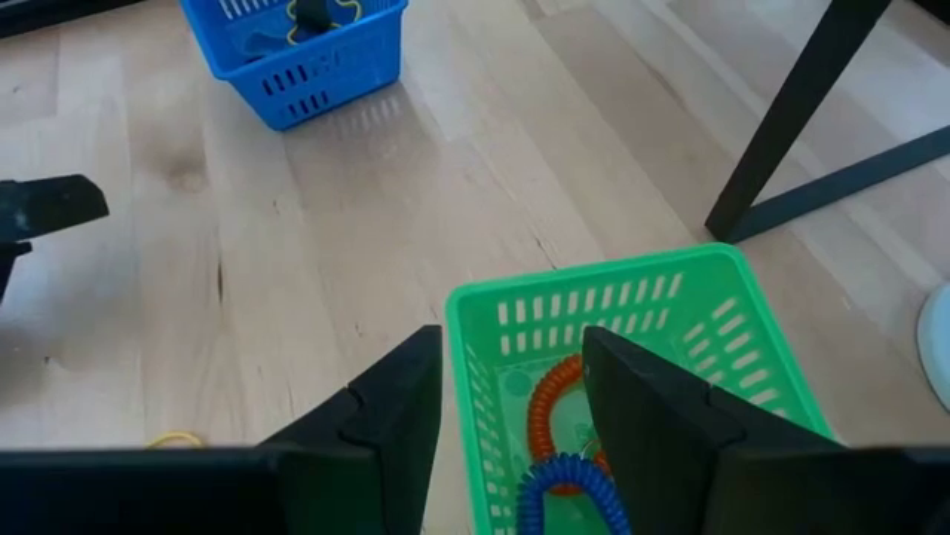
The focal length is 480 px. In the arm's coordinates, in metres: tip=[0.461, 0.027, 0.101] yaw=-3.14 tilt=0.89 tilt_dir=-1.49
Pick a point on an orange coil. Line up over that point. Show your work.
Orange coil: at (557, 394)
Going straight down, the gripper lands at: (521, 439)
Error right in the picture ≈ 0.016 m
Error up in the picture ≈ 0.017 m
Picture right, in the arm's axes = (cos(yaw), sin(yaw)) = (cos(-3.14), sin(-3.14)) = (-1.000, -0.002)
Picture up, in the arm's axes = (-sin(yaw), cos(yaw)) = (0.002, -1.000)
Move = error right × picture right + error up × picture up = 0.016 × (-1.000, -0.002) + 0.017 × (0.002, -1.000) = (-0.016, -0.017) m
Goal = tip + move = (0.461, 0.027) + (-0.016, -0.017) = (0.445, 0.010) m
Distance to move = √((-0.016)² + (-0.017)²) = 0.023 m
Lined up before moving (within 0.02 m)? 0.023 ≥ 0.02, so no
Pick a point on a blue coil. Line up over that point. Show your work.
Blue coil: at (566, 471)
Going straight down, the gripper lands at: (521, 439)
Error right in the picture ≈ 0.016 m
Error up in the picture ≈ -0.016 m
Picture right, in the arm's axes = (cos(yaw), sin(yaw)) = (cos(-3.14), sin(-3.14)) = (-1.000, -0.002)
Picture up, in the arm's axes = (-sin(yaw), cos(yaw)) = (0.002, -1.000)
Move = error right × picture right + error up × picture up = 0.016 × (-1.000, -0.002) + (-0.016) × (0.002, -1.000) = (-0.016, 0.016) m
Goal = tip + move = (0.461, 0.027) + (-0.016, 0.016) = (0.445, 0.043) m
Distance to move = √((-0.016)² + 0.016²) = 0.023 m
Lined up before moving (within 0.02 m)? 0.023 ≥ 0.02, so no
